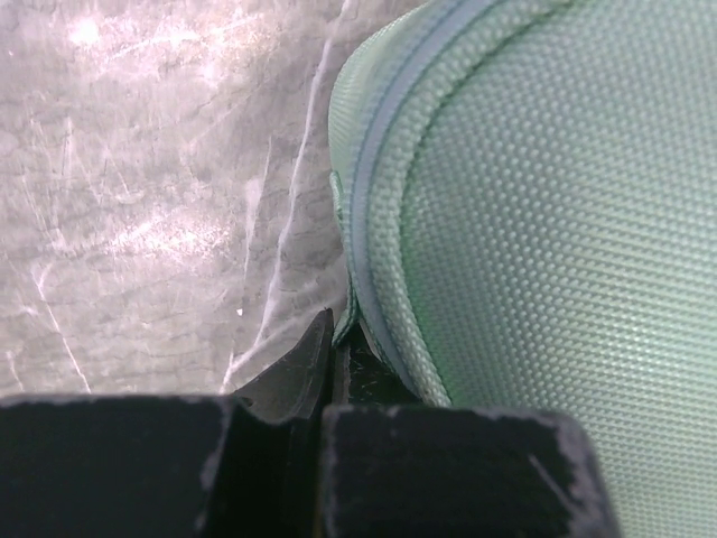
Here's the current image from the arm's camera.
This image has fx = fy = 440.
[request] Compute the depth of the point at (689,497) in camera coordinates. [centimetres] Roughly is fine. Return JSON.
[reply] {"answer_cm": 9}
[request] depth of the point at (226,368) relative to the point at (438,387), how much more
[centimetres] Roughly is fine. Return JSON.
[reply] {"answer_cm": 9}
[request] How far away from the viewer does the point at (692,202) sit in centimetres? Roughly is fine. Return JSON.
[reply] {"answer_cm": 8}
